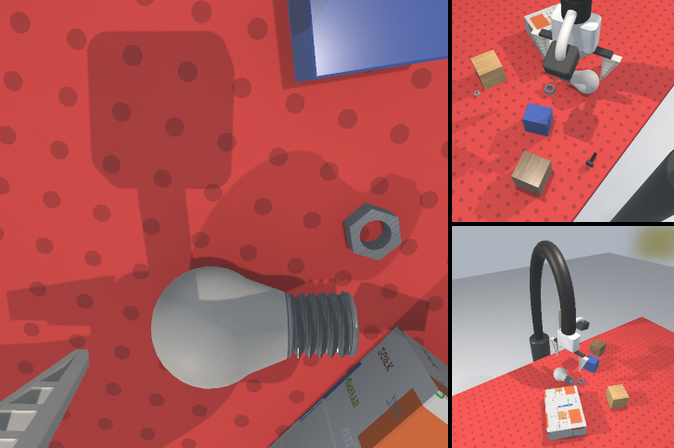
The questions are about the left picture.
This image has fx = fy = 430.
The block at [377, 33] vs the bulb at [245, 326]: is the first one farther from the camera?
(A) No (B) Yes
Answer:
A
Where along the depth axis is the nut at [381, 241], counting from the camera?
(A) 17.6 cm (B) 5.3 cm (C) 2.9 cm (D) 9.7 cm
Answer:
A
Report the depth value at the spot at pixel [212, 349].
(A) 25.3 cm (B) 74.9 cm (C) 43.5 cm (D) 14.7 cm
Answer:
D
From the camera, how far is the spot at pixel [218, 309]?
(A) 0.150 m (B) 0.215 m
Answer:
A
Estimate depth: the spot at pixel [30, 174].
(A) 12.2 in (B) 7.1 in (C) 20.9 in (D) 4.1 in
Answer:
B
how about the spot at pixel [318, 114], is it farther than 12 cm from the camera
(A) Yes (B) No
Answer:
A
